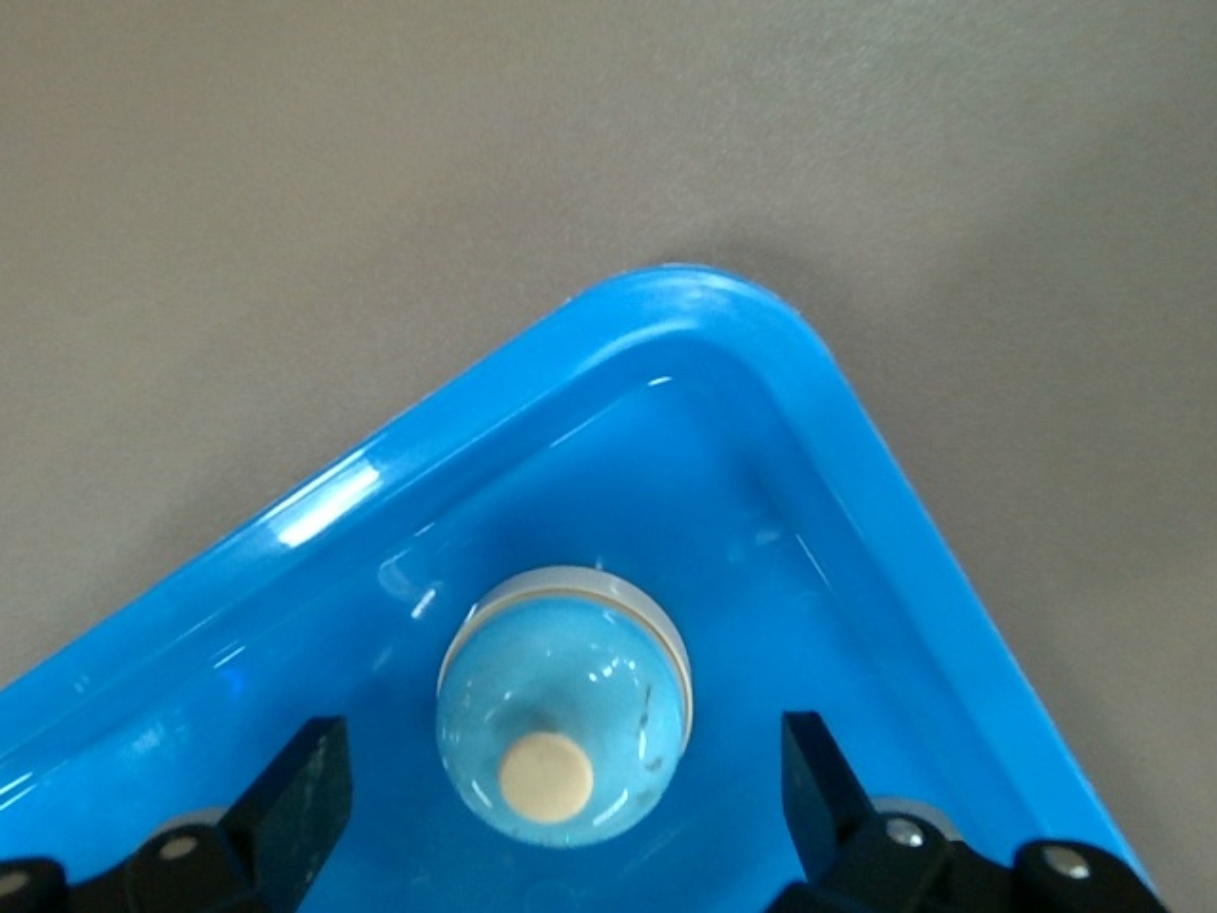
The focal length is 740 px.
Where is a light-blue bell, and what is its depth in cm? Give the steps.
Position in the image: (563, 714)
Edge pixels: (564, 567), (564, 847)
Size in the image = 847 - 567 = 280 px
Real size ≈ 6.3 cm
Distance from the camera = focal length × real size / size in the image = 740 × 6.3 / 280 = 16.6 cm
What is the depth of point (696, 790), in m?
0.201
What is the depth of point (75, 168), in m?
0.184
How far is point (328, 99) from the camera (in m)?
0.178
